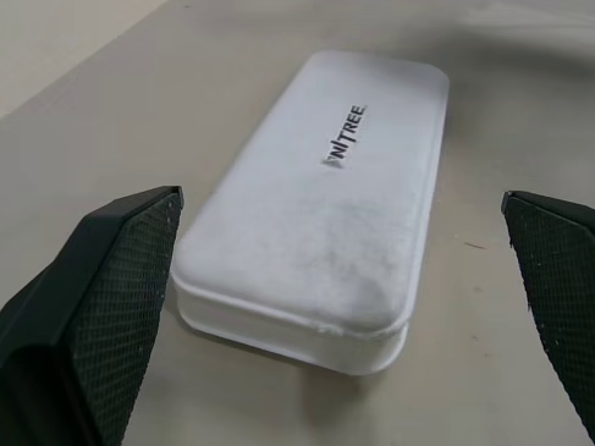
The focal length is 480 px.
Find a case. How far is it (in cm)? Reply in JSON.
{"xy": [325, 185], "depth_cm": 19.4}
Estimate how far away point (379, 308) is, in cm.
15.0
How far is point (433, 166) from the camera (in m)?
0.211
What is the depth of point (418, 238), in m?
0.173
